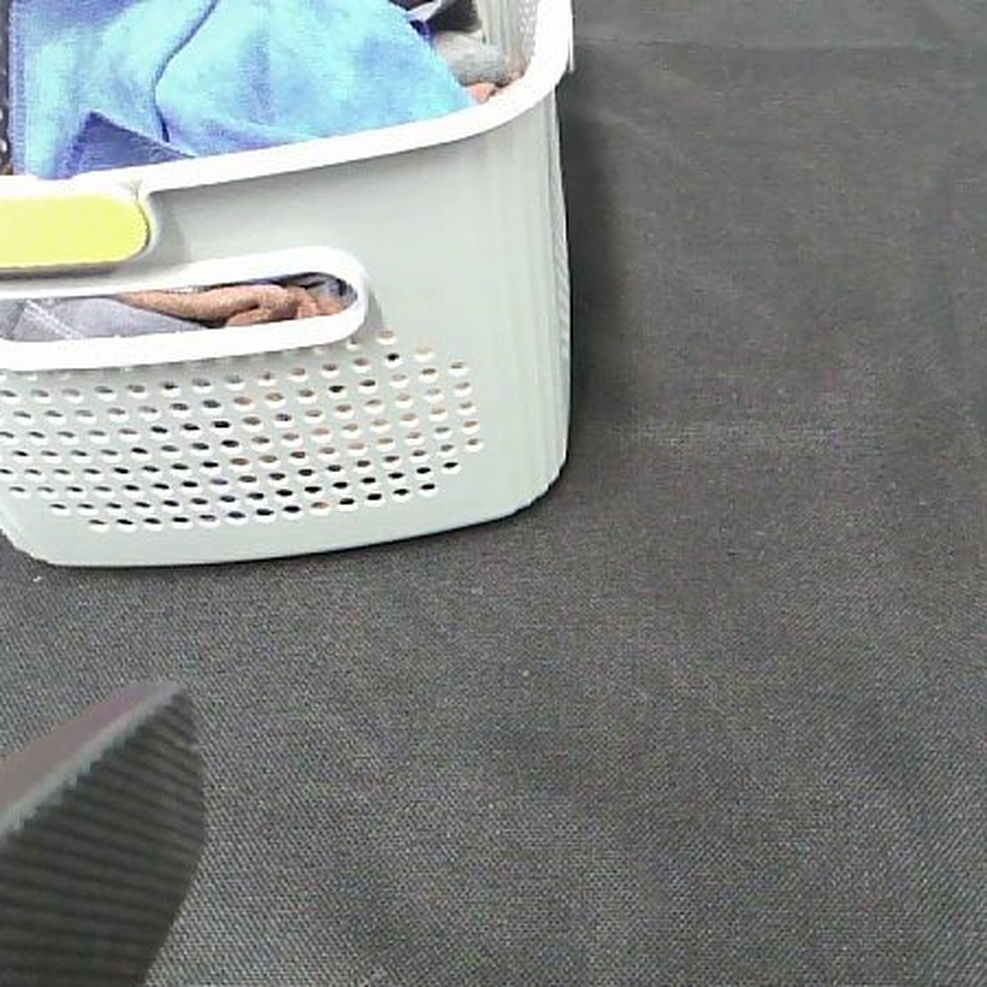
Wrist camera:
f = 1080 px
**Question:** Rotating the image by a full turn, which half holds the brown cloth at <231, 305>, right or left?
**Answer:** left

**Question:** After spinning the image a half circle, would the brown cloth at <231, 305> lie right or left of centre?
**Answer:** right

